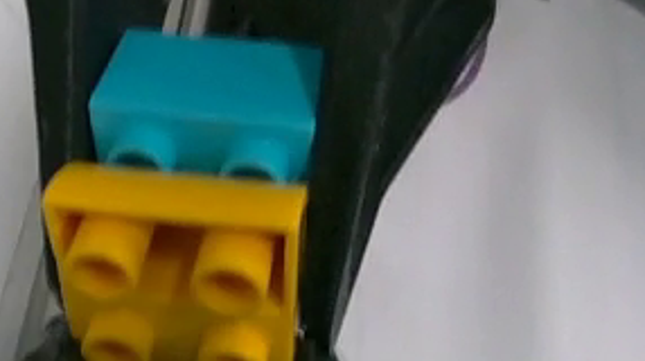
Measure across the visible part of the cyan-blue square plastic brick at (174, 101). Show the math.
True size ≈ 3.0 cm
Endpoints: (96, 94), (313, 115)
Apparent size = √((313 - 96)² + (115 - 94)²) = 218 px
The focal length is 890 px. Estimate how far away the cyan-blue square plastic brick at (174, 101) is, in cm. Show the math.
Depth = focal length · true size / apparent size = 890 · 3.0 / 218 = 12.2 cm
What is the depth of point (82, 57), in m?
0.12
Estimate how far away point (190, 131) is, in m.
0.12
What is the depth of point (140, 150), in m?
0.12
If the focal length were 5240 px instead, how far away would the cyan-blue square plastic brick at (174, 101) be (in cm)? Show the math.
Depth = focal length · true size / apparent size = 5240 · 3.0 / 218 = 72.1 cm
